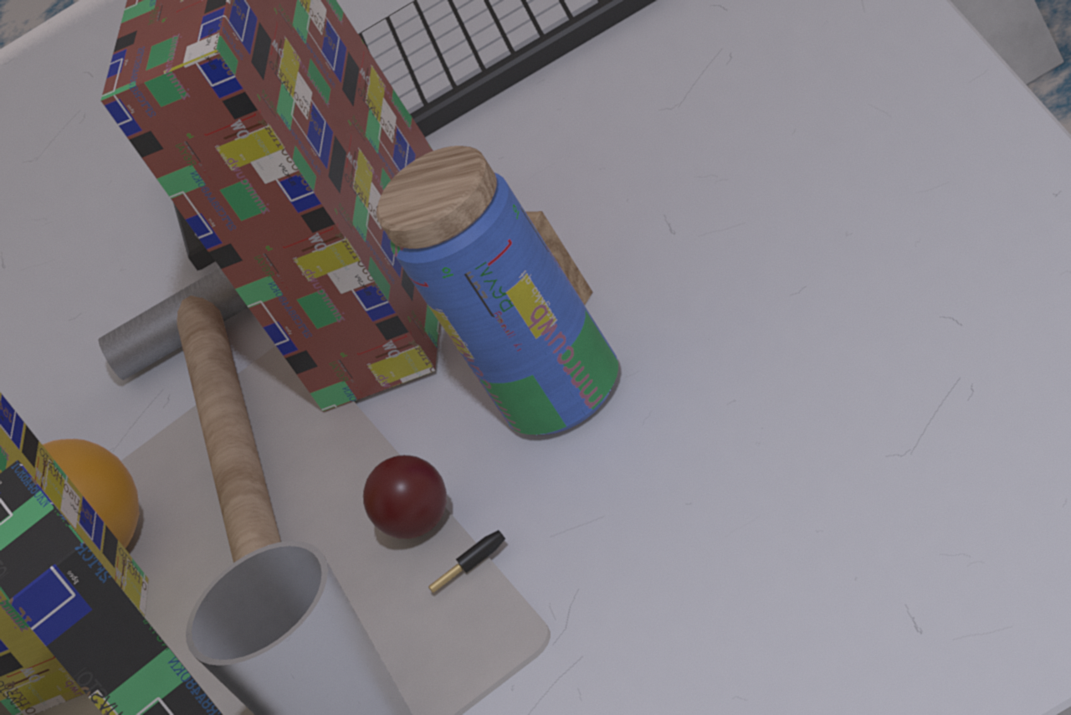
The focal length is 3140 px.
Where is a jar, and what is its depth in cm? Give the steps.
Location: (497, 290)
Edges: (412, 161), (584, 419)
Apparent span = sqrt((584 - 412)^2 + (419 - 161)^2) = 310 px
Physical span: about 14.8 cm
Depth = focal length * physical span / apparent span = 3140 * 14.8 / 310 = 149.9 cm
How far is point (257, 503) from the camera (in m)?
1.539
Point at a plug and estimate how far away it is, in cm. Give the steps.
Location: (471, 558)
Edges: (430, 590), (502, 534)
Apparent span = sqrt((502 - 430)^2 + (590 - 534)^2) = 91 px
Physical span: about 4.2 cm
Depth = focal length * physical span / apparent span = 3140 * 4.2 / 91 = 144.9 cm
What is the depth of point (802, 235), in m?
1.528
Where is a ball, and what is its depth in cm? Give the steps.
Location: (404, 496)
Edges: (363, 496), (446, 496)
Apparent span = 446 - 363 = 83 px
Physical span: about 3.9 cm
Depth = focal length * physical span / apparent span = 3140 * 3.9 / 83 = 147.5 cm
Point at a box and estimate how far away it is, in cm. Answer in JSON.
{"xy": [283, 175], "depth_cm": 151.4}
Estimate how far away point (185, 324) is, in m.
1.690
